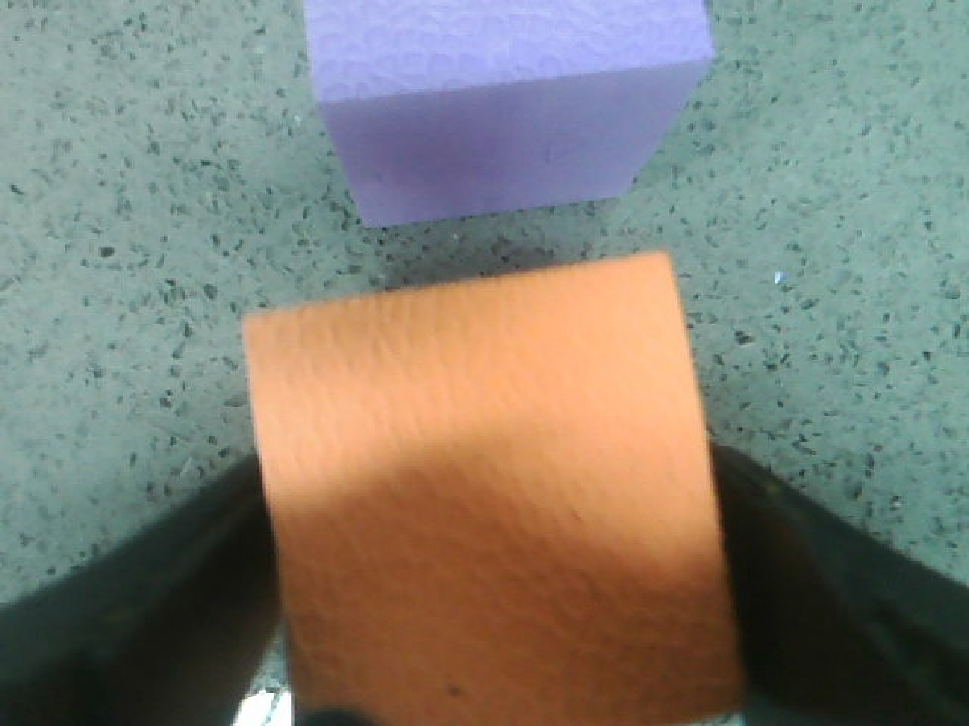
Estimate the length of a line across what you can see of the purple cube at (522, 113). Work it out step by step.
Real span: about 5.9 cm
Opposite edges: (323, 113), (677, 113)
Span in pixels = 677 - 323 = 354 px
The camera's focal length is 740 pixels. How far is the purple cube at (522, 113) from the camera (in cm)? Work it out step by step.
Depth = focal length * real span / span in pixels = 740 * 5.9 / 354 = 12.3 cm
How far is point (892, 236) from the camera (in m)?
0.17
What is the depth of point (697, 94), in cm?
17.4
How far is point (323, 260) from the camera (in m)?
0.16
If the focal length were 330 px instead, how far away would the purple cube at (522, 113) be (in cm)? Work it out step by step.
Depth = focal length * real span / span in pixels = 330 * 5.9 / 354 = 5.5 cm
